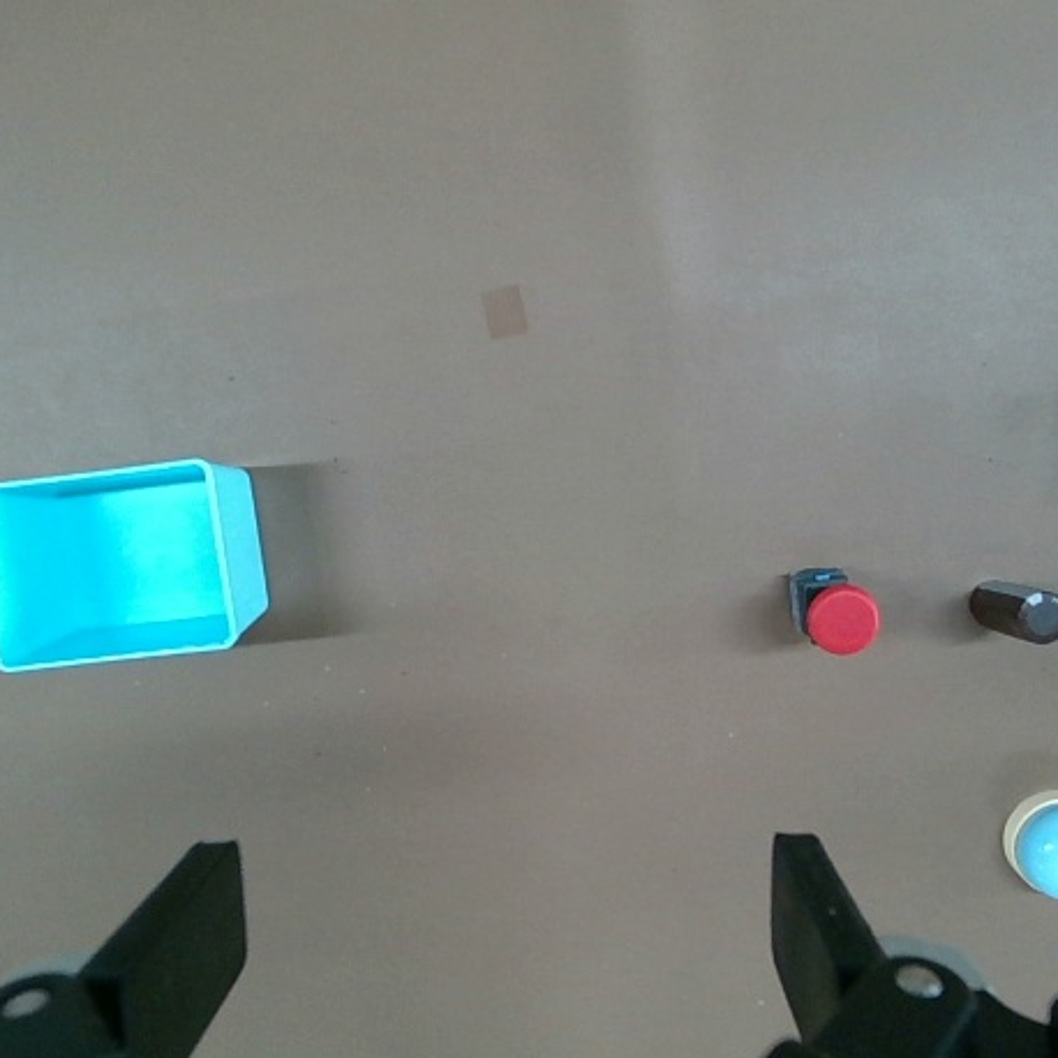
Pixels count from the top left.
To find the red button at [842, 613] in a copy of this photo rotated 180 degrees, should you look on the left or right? Left
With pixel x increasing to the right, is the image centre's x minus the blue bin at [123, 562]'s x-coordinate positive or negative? Positive
